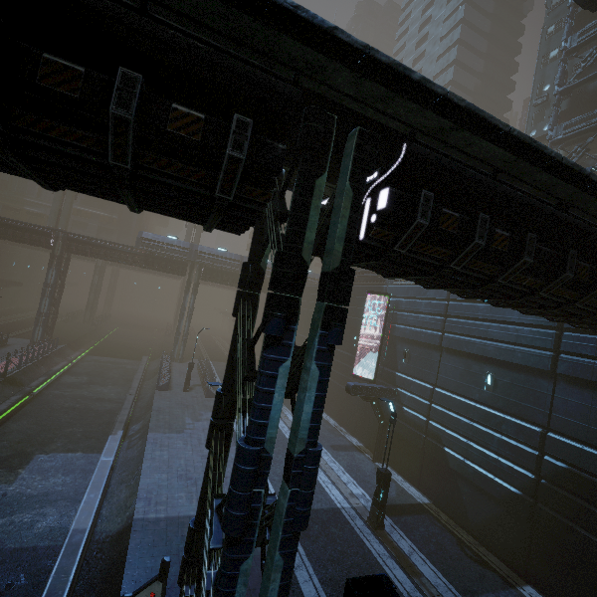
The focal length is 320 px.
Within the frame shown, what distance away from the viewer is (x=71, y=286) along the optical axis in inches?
2944

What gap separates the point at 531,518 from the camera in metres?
13.1

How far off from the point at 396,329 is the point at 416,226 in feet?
59.7

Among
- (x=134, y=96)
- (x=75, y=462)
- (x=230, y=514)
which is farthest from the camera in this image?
(x=75, y=462)

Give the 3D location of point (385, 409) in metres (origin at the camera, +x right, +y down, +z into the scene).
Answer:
(5.70, 7.24, 20.93)

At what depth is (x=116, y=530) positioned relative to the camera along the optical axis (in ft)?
40.0

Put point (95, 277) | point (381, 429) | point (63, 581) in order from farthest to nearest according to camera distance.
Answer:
1. point (95, 277)
2. point (381, 429)
3. point (63, 581)

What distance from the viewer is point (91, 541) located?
39.2 feet

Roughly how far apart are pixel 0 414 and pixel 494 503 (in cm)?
2654

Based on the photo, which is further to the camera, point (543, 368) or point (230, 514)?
point (543, 368)

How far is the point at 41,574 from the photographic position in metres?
10.4

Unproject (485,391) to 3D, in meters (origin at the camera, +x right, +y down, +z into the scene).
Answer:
(9.27, 4.62, 15.91)

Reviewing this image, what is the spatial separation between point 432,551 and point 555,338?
10.3 metres

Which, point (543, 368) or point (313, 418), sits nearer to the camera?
point (313, 418)

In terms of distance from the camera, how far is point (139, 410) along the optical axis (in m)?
24.1

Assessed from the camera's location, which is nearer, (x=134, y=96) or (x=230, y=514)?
(x=134, y=96)

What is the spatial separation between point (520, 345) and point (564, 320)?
17.1 feet

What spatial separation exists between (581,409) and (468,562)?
7.71 meters

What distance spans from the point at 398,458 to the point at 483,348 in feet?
30.0

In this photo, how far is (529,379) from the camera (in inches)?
556

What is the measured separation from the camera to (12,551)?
10964 mm

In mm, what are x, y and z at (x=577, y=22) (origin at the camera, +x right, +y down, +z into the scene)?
(25219, -24932, 28425)

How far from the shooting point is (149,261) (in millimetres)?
35522
